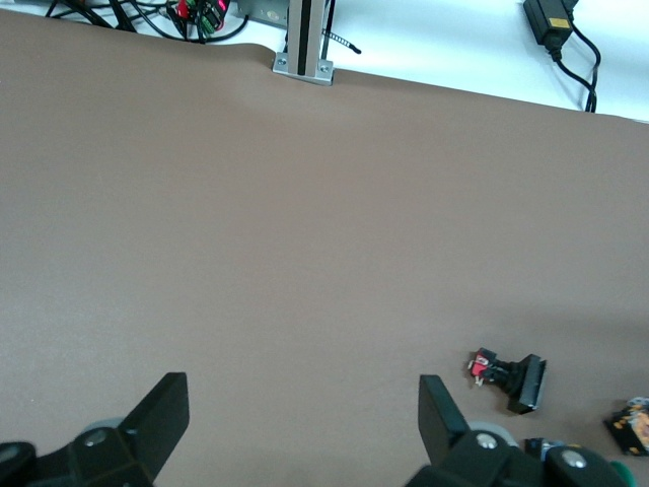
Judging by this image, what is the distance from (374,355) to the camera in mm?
382

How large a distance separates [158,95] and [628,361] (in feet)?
2.033

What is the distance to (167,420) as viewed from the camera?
0.132 metres

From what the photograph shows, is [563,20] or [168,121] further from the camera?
[563,20]

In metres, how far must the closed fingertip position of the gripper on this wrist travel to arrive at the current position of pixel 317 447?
0.210

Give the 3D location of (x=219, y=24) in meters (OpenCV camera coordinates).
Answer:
(-0.155, -0.320, 0.560)

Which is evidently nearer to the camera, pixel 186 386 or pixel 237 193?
pixel 186 386

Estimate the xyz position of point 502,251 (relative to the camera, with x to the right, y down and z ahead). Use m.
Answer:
(0.202, 0.004, 0.453)

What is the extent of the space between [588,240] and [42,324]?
1.956 ft

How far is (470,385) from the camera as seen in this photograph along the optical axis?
0.381 metres

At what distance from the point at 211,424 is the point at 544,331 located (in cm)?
34.6

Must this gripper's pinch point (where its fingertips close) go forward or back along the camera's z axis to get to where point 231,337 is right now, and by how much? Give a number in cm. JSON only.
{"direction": "forward", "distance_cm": 21.0}

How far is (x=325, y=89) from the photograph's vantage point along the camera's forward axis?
0.530 meters

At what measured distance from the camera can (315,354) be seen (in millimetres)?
376

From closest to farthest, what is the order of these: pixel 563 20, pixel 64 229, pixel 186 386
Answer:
pixel 186 386, pixel 64 229, pixel 563 20

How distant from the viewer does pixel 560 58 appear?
63.1 centimetres

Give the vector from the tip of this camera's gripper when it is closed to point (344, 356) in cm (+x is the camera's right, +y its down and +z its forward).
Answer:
(2.6, 4.2, 21.4)

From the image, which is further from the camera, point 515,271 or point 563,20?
point 563,20

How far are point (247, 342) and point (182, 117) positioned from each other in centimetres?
29.2

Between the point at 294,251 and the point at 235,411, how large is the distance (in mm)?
166

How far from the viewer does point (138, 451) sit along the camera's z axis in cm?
11.1

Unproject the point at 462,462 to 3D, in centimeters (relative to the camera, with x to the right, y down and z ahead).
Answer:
(3.3, 5.2, 9.5)

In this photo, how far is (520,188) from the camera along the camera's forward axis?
1.630 feet

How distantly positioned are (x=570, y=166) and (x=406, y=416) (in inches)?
15.78

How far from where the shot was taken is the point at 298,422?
348 millimetres

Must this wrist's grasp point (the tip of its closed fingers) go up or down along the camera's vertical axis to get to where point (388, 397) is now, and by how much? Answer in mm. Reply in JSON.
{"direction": "down", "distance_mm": 78}

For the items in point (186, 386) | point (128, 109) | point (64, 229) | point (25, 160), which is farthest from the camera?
point (128, 109)
